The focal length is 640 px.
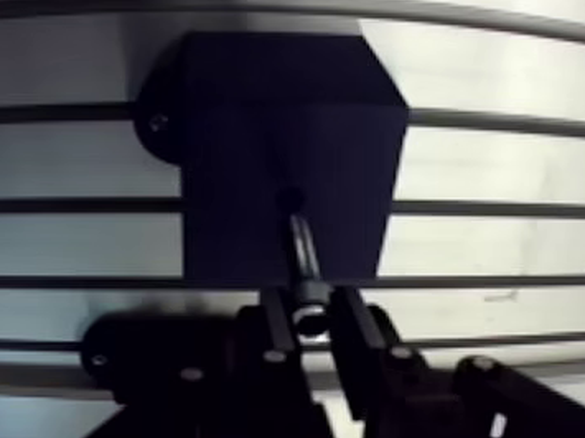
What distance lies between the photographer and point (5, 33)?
23.6cm

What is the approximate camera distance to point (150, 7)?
24.3 cm

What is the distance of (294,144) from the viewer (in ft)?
0.675

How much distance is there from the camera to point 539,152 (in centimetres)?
30.2

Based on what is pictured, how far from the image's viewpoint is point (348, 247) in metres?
0.232

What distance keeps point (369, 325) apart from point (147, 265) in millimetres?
187

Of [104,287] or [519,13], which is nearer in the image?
[519,13]

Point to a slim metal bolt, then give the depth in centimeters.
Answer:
[302, 247], 19.4 centimeters

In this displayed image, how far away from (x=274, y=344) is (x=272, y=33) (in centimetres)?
14.9

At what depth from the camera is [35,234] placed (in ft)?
0.979

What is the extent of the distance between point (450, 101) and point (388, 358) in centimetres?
17.3

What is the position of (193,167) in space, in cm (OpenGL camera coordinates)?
(-3.2, 1.7, -20.5)

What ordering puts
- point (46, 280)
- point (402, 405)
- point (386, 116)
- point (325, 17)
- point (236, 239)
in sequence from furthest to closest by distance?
point (46, 280)
point (325, 17)
point (236, 239)
point (386, 116)
point (402, 405)

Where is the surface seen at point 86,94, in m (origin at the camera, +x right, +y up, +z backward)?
(-0.087, 0.054, -0.258)

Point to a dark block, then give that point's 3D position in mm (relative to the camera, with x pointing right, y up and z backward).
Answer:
(285, 132), at (-2, 28, -203)

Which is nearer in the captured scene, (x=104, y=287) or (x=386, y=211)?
(x=386, y=211)

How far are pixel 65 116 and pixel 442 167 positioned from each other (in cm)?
17.8

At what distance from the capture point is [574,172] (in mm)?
312

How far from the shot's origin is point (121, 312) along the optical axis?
335mm
